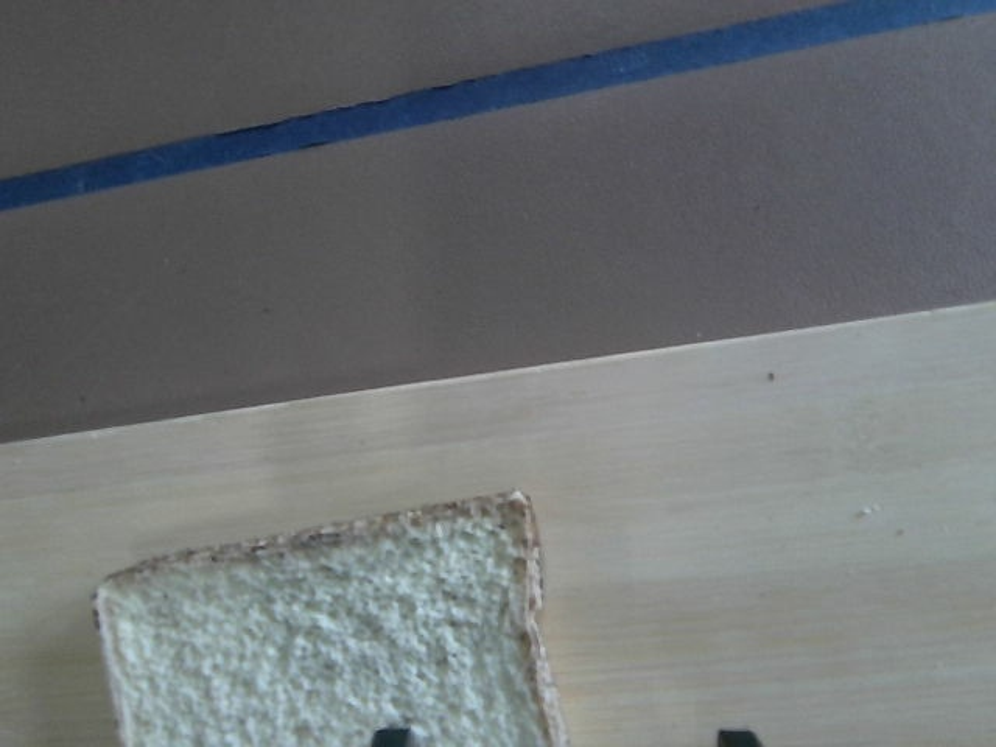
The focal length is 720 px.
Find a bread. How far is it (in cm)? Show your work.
Pixel: (326, 637)
Edges: (107, 676), (537, 619)
Size in the image = √((537 − 107)² + (676 − 619)²) = 434 px
Actual size ≈ 11.2 cm
Distance from the camera = focal length × actual size / size in the image = 720 × 11.2 / 434 = 18.6 cm
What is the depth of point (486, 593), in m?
0.169
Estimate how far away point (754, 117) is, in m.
0.188
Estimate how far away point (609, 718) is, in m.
0.170
